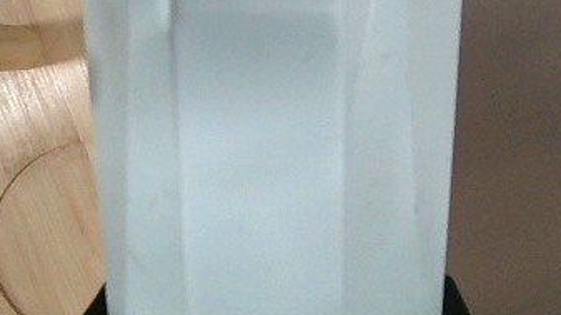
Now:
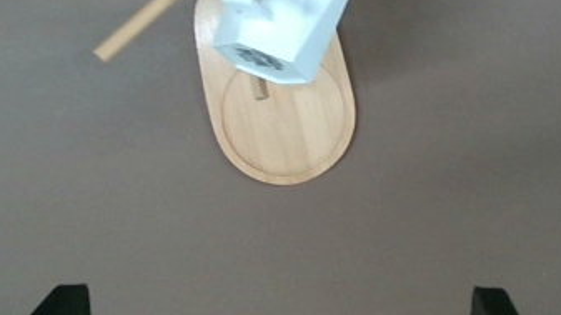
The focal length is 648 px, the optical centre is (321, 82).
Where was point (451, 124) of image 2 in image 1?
hidden
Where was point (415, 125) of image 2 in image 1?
hidden
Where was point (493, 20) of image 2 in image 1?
hidden
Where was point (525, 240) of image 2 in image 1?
out of view
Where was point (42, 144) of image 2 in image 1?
out of view
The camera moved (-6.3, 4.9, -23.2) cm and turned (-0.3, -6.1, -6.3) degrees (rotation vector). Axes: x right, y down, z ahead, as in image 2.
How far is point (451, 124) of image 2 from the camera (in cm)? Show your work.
Match in image 1: hidden, so can't triangulate
Depth ~ 62.7 cm
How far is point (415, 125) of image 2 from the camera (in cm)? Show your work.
Match in image 1: hidden, so can't triangulate
Depth ~ 62.7 cm
